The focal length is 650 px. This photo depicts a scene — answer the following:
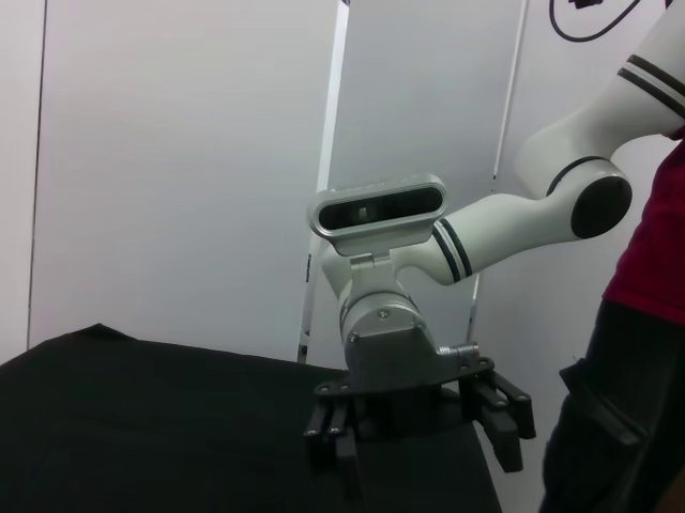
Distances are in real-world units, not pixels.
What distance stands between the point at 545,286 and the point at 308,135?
29.10 inches

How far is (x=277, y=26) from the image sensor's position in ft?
2.788

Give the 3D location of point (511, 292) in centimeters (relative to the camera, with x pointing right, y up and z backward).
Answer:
(37.6, -7.0, -139.7)

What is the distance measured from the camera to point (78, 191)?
85.2 centimetres

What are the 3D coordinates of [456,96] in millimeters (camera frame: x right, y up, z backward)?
(244, 329, -1318)

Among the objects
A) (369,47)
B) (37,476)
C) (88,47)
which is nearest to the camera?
(37,476)

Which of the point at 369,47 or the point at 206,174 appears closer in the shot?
the point at 206,174

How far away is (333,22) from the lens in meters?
0.864

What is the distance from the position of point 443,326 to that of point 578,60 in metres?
0.629

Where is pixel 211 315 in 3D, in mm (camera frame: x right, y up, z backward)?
(-173, -79, -913)

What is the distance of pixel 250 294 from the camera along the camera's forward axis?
91.8 cm

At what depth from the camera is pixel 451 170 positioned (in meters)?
1.348

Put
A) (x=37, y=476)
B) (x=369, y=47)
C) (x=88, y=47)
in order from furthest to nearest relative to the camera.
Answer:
(x=369, y=47)
(x=88, y=47)
(x=37, y=476)

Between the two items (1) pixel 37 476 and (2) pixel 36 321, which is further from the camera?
(2) pixel 36 321

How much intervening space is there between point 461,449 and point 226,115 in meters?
0.507

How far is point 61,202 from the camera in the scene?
85.1 cm

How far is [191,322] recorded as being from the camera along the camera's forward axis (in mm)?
910

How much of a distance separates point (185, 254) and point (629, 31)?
3.373ft

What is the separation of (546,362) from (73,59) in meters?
1.109

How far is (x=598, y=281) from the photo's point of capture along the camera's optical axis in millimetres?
1415

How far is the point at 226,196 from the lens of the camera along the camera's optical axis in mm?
881

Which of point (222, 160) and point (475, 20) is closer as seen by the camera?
point (222, 160)

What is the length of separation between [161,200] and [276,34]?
0.869 feet
